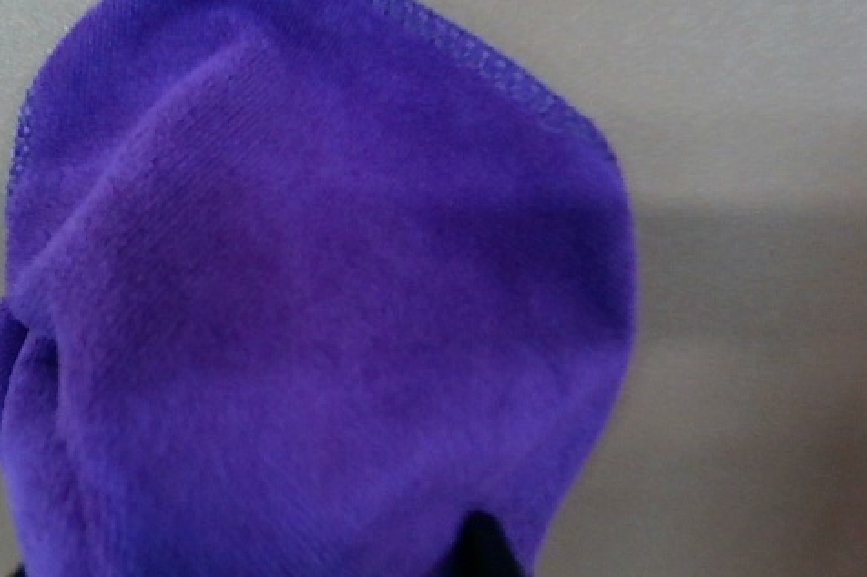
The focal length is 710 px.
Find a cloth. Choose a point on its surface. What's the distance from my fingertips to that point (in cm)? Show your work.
Where the fingertips would meet: at (287, 536), depth ~ 16.4 cm
Cloth: at (312, 321), depth ~ 12.8 cm
Forward = object depth - fingertip depth = 12.8 - 16.4 = -3.6 cm
Right of the fingertips ~ 0.7 cm
Down from the fingertips ~ -5.2 cm
Straight-line distance = sqrt(forward**2 + right**2 + down**2) = sqrt((-3.6)**2 + 0.7**2 + (-5.2)**2) = 6.4 cm
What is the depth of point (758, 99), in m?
0.151
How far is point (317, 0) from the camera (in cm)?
14.4
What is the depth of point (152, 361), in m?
0.111
